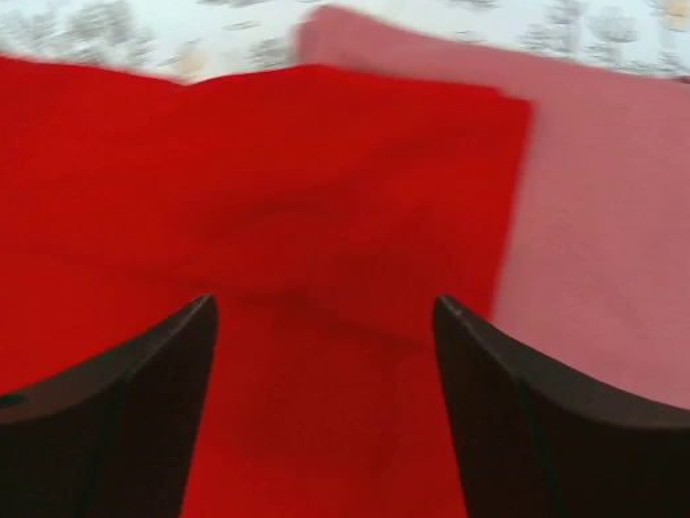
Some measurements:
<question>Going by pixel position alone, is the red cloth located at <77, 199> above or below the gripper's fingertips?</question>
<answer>above</answer>
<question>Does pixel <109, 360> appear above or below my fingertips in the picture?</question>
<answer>below</answer>
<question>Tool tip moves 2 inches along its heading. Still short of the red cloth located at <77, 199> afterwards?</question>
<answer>yep</answer>
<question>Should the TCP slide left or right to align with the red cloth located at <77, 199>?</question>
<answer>left</answer>
